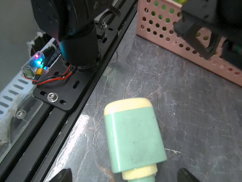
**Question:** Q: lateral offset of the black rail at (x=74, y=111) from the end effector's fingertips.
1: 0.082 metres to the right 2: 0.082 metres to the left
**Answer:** 2

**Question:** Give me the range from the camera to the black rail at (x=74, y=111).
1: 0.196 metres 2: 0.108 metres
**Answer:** 1

